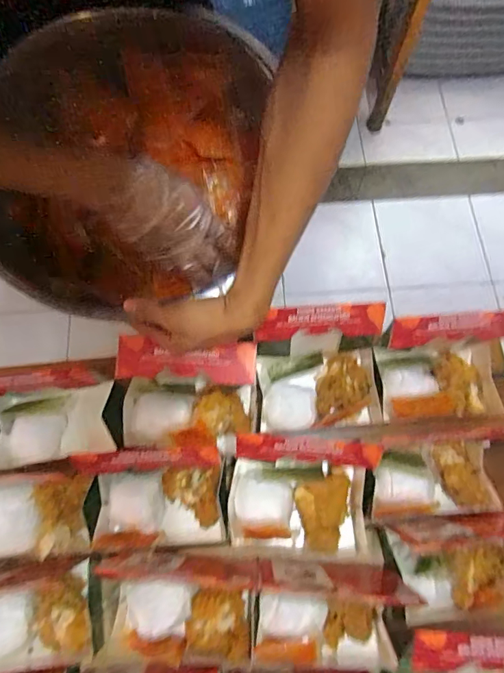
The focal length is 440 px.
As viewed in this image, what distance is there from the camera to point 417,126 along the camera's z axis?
1.539 metres

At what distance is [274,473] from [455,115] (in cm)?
139.5

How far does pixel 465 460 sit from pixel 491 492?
0.050m

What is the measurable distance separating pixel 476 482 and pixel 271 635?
1.123 feet

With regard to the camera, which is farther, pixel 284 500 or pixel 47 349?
pixel 47 349

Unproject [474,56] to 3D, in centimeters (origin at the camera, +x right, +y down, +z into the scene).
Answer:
(77.4, -97.1, 153.7)

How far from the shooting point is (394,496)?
1.992 ft

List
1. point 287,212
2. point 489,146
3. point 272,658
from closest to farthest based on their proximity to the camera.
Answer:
point 287,212
point 272,658
point 489,146

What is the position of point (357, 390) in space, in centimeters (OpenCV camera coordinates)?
(16.0, 8.2, 66.8)

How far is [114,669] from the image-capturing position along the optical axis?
0.545 m

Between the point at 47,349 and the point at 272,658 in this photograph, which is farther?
the point at 47,349

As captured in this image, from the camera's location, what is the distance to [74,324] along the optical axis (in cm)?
121.0

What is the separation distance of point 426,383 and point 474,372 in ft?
0.267

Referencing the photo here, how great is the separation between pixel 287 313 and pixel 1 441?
1.456 feet

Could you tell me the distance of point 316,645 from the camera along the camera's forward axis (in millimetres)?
545

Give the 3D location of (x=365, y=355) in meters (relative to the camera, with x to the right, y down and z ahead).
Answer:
(0.181, 0.030, 0.705)

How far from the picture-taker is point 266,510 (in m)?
0.599

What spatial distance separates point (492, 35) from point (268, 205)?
163.3cm

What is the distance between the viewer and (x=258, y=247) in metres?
0.392

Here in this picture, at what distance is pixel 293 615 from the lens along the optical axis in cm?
55.1

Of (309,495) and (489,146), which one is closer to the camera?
(309,495)

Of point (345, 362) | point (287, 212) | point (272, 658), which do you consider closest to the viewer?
point (287, 212)

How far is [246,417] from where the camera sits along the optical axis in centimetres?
65.8
